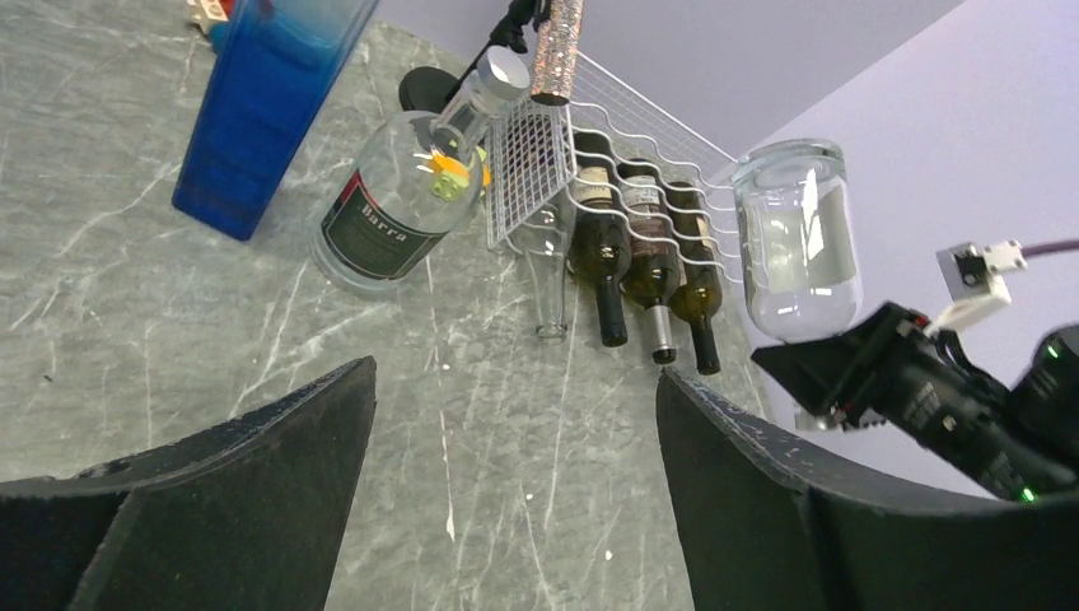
> How far from the camera would you say the dark label seen at column 379, row 247 is? (in cm) No need to be exact. Answer in JSON.
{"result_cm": 43}
> Determine whether the silver cap seen at column 504, row 70 is narrower than 1.8 centimeters. Answer in JSON.
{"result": false}
> Who's closer to the camera, the blue bottle or the rack? Answer in JSON.
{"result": "blue bottle"}
